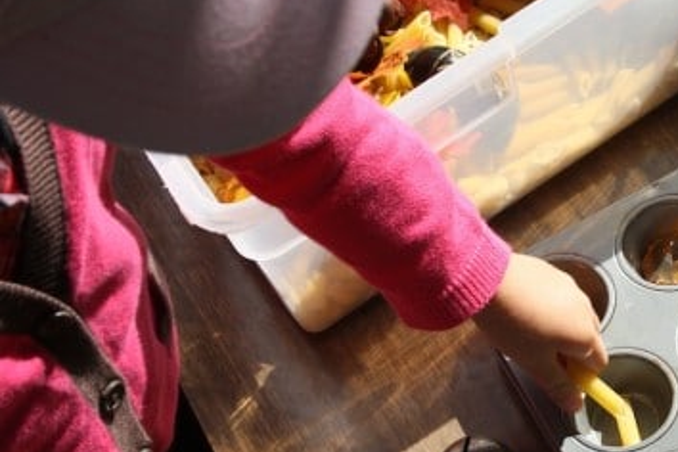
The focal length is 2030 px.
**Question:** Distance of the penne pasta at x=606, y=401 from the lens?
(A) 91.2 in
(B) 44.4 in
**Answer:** (B) 44.4 in

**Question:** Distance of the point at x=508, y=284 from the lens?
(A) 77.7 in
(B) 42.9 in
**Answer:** (B) 42.9 in

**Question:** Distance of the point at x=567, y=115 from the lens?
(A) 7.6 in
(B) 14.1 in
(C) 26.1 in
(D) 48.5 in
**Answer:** (D) 48.5 in

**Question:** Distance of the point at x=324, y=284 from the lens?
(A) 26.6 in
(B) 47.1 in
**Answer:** (B) 47.1 in

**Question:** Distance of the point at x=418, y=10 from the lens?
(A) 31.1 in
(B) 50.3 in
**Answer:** (B) 50.3 in

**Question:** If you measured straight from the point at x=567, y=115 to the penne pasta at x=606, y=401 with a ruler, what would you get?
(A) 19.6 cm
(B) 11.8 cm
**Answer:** (A) 19.6 cm

